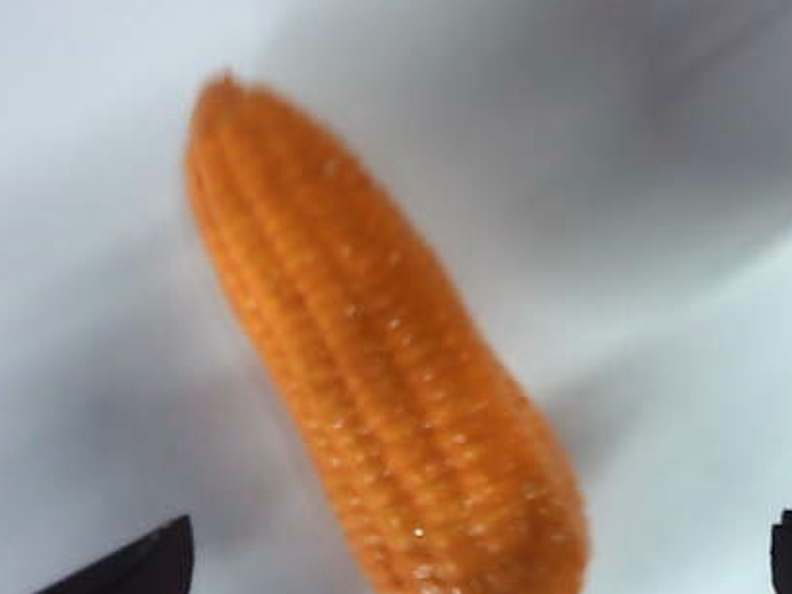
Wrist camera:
[request] What's the distance between the gripper's fingertips and the orange corn seen at [444, 473]?
[reply] 0.024 m
